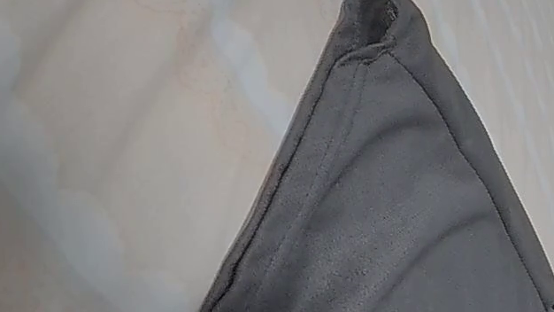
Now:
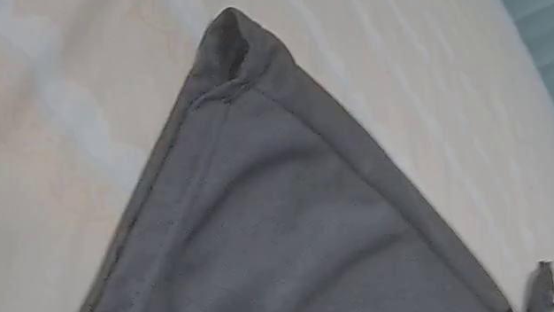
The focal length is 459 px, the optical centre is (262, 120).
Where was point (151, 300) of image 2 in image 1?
[294, 246]
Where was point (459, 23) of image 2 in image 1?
[547, 12]
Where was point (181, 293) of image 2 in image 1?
[318, 243]
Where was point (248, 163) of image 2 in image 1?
[380, 125]
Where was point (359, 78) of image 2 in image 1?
[466, 55]
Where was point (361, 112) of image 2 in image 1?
[464, 88]
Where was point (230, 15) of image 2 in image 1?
out of view
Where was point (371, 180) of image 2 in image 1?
[471, 157]
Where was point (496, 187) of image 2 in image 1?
out of view
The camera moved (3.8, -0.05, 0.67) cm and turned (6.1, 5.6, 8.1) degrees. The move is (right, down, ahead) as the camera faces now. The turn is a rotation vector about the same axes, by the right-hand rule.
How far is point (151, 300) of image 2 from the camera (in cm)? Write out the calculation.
Same point in image 1: (294, 246)
Lens distortion: too large to triangulate
Estimated depth ≈ 13.8 cm
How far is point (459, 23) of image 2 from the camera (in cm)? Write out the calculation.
Same point in image 1: (547, 12)
Lens distortion: too large to triangulate
Estimated depth ≈ 59.3 cm
